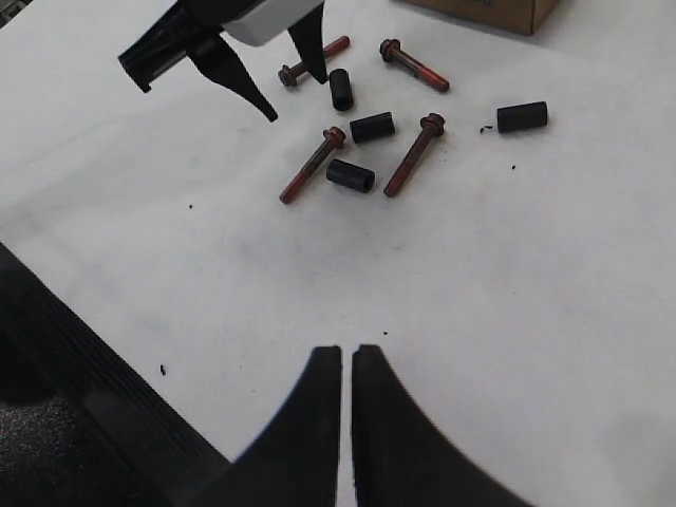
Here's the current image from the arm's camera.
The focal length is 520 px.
Q1. Say how far the surface at x=200, y=333 is from the surface at x=508, y=107.
A) 28.2 centimetres B) 17.4 centimetres
A1. A) 28.2 centimetres

Q2. Tell me how far into the scene the surface at x=14, y=190 sits, measured from the camera.
A) 33.2 centimetres B) 50.3 centimetres
A2. B) 50.3 centimetres

Q3. Please tell me the depth of the surface at x=508, y=107 as seen from the camera.
A) 19.0 centimetres B) 38.4 centimetres
A3. B) 38.4 centimetres

Q4. The surface at x=175, y=93: how much farther than the surface at x=200, y=333?
A) 13.8 centimetres B) 22.5 centimetres
A4. A) 13.8 centimetres

Q5. Which is the more faraway one, the surface at x=77, y=442 or the surface at x=200, y=185?
A) the surface at x=200, y=185 B) the surface at x=77, y=442
A5. A) the surface at x=200, y=185

Q6. How long would a straight line from the surface at x=77, y=442 to the surface at x=175, y=93 be?
A) 32.4 centimetres B) 18.4 centimetres C) 57.1 centimetres D) 100.7 centimetres
A6. A) 32.4 centimetres

Q7. From where this photo was taken, how far away is the surface at x=464, y=214?
A) 36.7 centimetres B) 132.1 centimetres C) 69.6 centimetres
A7. A) 36.7 centimetres

